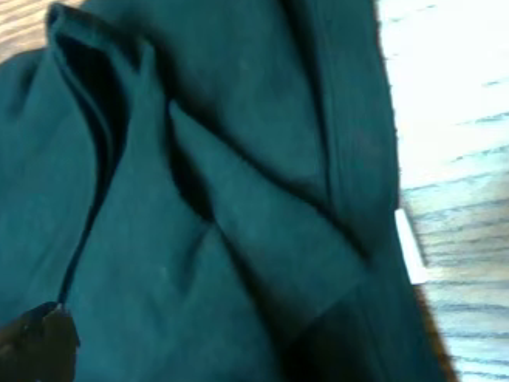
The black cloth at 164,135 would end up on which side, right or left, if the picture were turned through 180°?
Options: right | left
right
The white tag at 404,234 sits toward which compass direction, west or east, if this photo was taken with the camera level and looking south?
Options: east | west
west
